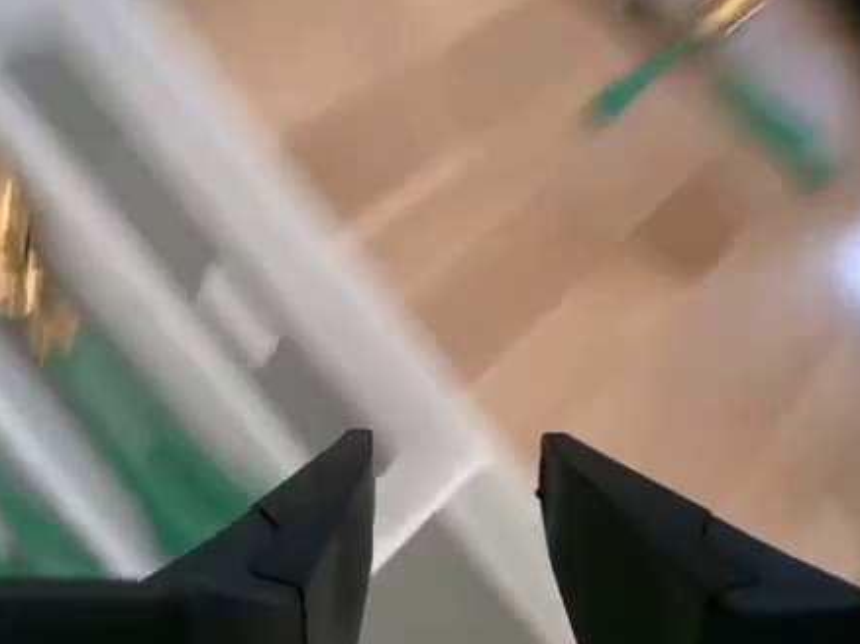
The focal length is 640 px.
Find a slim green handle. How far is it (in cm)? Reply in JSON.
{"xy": [762, 114], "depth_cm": 41.0}
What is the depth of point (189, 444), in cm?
23.7
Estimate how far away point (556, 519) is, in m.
0.094
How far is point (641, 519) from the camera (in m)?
0.072
